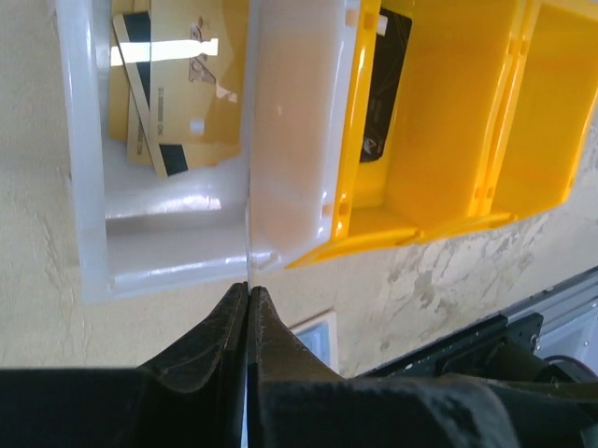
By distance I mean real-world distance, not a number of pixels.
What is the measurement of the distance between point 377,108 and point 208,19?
5.28 inches

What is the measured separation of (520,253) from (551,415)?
10.20 inches

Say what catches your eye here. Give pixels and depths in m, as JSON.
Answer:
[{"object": "held card", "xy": [247, 233], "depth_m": 0.257}]

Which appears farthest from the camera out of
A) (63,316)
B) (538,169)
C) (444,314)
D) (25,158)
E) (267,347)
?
(444,314)

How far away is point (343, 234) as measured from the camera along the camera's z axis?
0.709 feet

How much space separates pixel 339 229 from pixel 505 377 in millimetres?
385

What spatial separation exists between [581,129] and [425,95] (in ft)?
0.435

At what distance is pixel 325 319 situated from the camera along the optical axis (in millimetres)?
348

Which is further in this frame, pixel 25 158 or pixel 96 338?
pixel 96 338

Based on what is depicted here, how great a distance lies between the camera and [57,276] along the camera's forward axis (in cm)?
21.9

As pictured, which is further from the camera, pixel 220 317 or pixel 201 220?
pixel 201 220

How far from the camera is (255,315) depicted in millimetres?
108

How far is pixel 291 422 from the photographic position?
3.0 cm

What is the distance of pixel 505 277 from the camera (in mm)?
496

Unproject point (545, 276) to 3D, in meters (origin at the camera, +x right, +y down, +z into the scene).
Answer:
(0.328, 0.071, 0.555)

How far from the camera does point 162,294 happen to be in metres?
0.258

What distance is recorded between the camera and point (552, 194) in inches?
13.49

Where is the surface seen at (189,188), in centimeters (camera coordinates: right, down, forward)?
(-6.7, -2.2, 24.2)
